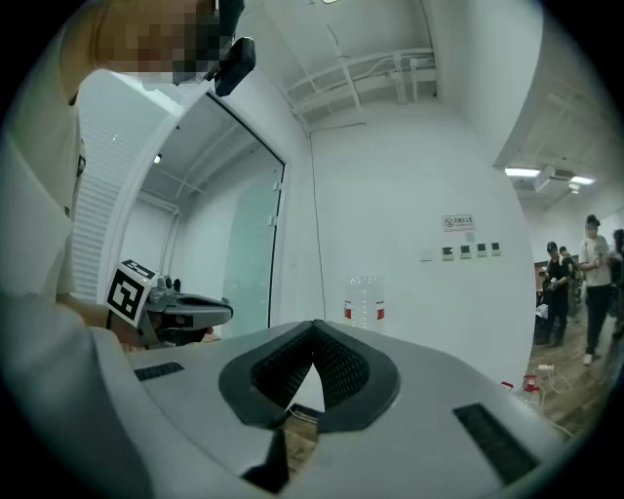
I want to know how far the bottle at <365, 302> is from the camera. I'd estimate 30.2 in.
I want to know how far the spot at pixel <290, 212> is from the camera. I'd estimate 48.1 in.
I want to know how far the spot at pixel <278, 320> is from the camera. I'd estimate 39.7 in.
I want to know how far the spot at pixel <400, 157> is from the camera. I'd estimate 42.2 in.
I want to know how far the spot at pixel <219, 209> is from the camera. I'd estimate 85.5 in.
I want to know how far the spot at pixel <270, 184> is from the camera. I'd estimate 51.9 in.
